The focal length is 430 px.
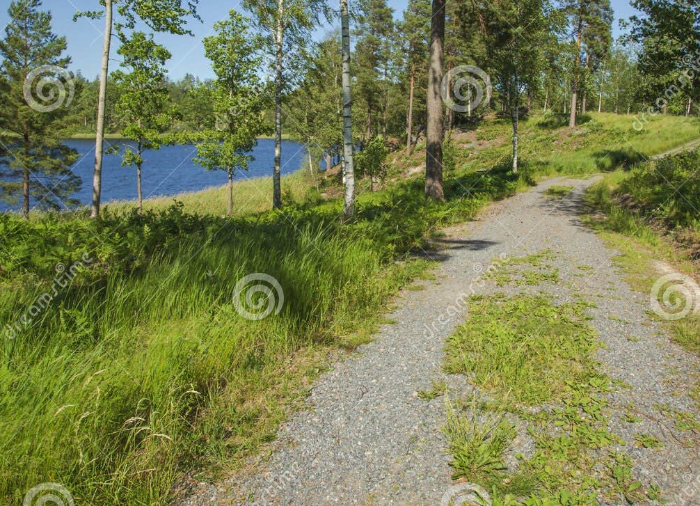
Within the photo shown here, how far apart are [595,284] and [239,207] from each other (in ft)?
67.3

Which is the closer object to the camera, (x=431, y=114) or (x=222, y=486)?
(x=222, y=486)

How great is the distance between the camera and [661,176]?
14.4 meters

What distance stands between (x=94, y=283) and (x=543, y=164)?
2604 cm

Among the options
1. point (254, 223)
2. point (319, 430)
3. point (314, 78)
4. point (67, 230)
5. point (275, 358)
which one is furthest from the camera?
point (314, 78)

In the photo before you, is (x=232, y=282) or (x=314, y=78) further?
(x=314, y=78)

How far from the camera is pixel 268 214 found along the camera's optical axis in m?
12.1

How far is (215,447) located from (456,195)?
13.0 meters

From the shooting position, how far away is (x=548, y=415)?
3785mm

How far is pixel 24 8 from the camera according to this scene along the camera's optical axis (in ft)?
70.3

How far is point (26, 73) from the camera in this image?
855 inches

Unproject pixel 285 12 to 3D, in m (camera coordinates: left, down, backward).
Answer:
(2.45, -9.34, -15.67)

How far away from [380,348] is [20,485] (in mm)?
3429

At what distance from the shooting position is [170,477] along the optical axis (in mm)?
3139

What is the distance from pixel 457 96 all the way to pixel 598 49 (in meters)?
13.5

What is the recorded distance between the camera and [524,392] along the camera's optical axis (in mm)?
4071

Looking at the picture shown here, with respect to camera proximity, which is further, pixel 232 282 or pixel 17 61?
pixel 17 61

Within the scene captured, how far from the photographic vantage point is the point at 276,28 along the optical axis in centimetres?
1582

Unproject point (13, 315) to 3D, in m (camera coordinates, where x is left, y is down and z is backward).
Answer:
(3.06, 0.54, -4.09)

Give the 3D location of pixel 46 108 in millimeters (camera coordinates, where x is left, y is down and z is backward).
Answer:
(13779, -6708, -19336)

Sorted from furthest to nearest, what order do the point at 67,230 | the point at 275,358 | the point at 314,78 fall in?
the point at 314,78, the point at 67,230, the point at 275,358

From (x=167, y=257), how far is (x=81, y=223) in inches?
85.0

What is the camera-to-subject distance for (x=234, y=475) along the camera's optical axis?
10.8ft
